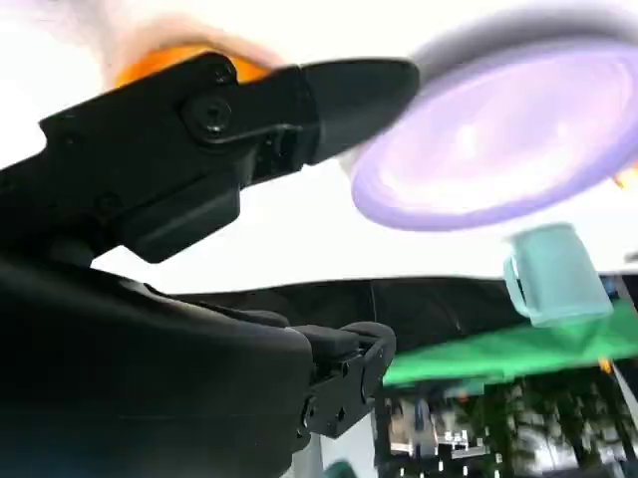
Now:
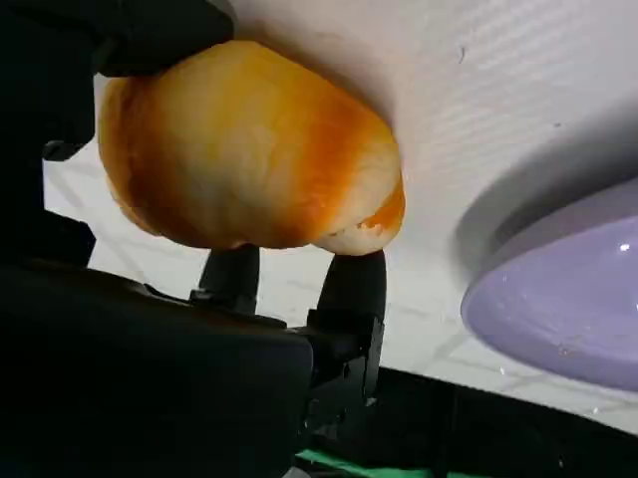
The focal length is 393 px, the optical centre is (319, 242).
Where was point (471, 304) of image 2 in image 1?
[354, 190]
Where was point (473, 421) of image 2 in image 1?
[391, 316]
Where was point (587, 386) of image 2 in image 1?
[451, 247]
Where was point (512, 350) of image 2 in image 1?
[391, 222]
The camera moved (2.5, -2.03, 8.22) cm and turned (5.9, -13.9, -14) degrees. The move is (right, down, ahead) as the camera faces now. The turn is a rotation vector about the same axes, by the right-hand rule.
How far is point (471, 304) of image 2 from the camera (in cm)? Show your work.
In image 1: (354, 190)
Lens distortion: small
Corrected for the turn = (354, 190) rotated by (-5.9, 13.9, 14) degrees = (460, 251)
Disparity in y = 251 − 304 = -53 px
Pixels from centre = 251 − 242 = 9 px
Depth = (focal length × move down − pixels from centre × move ahead) / disparity = (393 × (-2.03) − 9 × 8.22) / (-53) = (-797.79 − 73.98) / (-53) = -871.77 / (-53) = 16.4 cm
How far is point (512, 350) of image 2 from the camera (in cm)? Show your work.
In image 1: (391, 222)
Lens distortion: small
Corrected for the turn = (391, 222) rotated by (-5.9, 13.9, 14) degrees = (494, 294)
Disparity in y = 294 − 350 = -56 px
Pixels from centre = 294 − 242 = 52 px
Depth = (focal length × move down − pixels from centre × move ahead) / disparity = (393 × (-2.03) − 52 × 8.22) / (-56) = (-797.79 − 427.44) / (-56) = -1225.23 / (-56) = 21.9 cm
